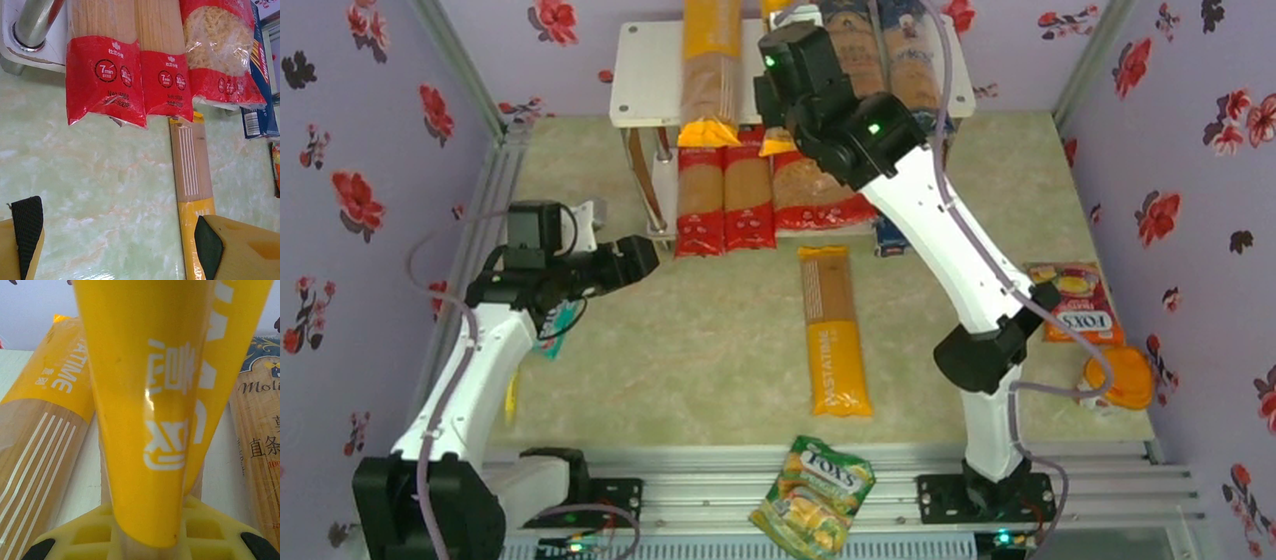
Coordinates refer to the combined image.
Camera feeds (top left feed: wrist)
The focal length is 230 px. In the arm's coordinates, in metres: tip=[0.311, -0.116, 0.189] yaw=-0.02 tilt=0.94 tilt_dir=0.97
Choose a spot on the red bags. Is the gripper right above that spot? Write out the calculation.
Red bags: at (104, 76)
Where the gripper would land: (18, 199)
Offset right in the picture: about 0.035 m
Offset up in the picture: about 0.106 m
Picture right, in the arm's axes = (cos(yaw), sin(yaw)) = (cos(-0.02), sin(-0.02)) = (1.000, -0.020)
Picture up, in the arm's axes = (-sin(yaw), cos(yaw)) = (0.020, 1.000)
Move = offset right * picture right + offset up * picture up = 0.035 * (1.000, -0.020) + 0.106 * (0.020, 1.000) = (0.037, 0.105) m
Target = tip + move = (0.311, -0.116) + (0.037, 0.105) = (0.348, -0.011) m
Distance to move = sqrt(0.037^2 + 0.105^2) = 0.111 m
Lined up (within 0.02 m)? 0.111 >= 0.02, so no
